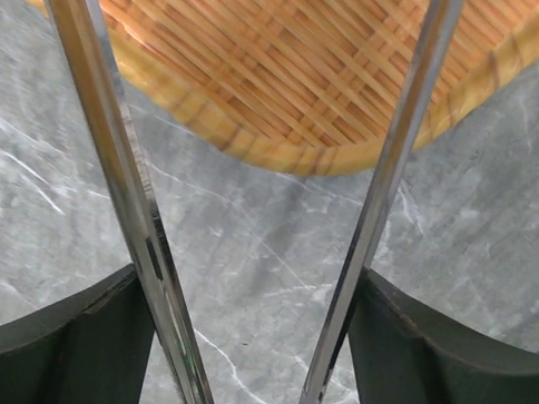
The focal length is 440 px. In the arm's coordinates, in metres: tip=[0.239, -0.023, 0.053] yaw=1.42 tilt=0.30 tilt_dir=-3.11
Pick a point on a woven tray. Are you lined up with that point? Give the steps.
Woven tray: at (275, 47)
Spot straight below the gripper: (264, 194)
Offset right in the image: about 0.005 m
Offset up in the image: about 0.066 m
Image right, in the arm's axes = (cos(yaw), sin(yaw)) = (cos(1.42), sin(1.42)) = (0.150, 0.989)
Image up, in the arm's axes = (-sin(yaw), cos(yaw)) = (-0.989, 0.150)
Move = offset right * image right + offset up * image up = 0.005 * (0.150, 0.989) + 0.066 * (-0.989, 0.150) = (-0.065, 0.015) m
Goal = tip + move = (0.239, -0.023) + (-0.065, 0.015) = (0.174, -0.008) m
Length of the move = sqrt((-0.065)^2 + 0.015^2) = 0.067 m
Lined up (within 0.02 m)? 0.067 >= 0.02, so no
